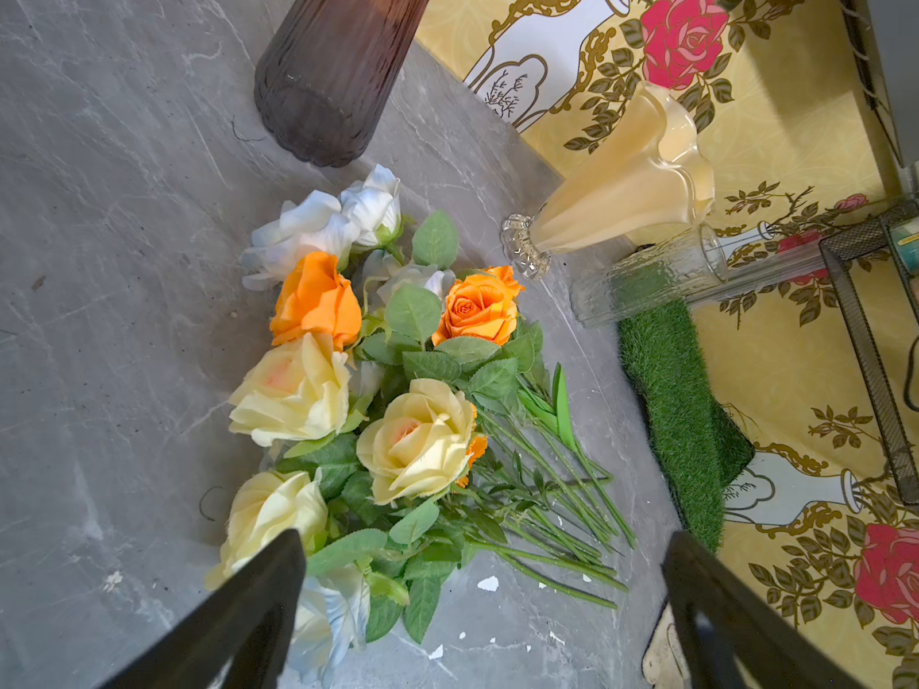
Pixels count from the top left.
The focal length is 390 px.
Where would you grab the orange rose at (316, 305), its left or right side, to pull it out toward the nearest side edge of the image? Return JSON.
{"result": "left"}

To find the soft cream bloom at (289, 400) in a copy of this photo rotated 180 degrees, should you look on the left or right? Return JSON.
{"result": "right"}

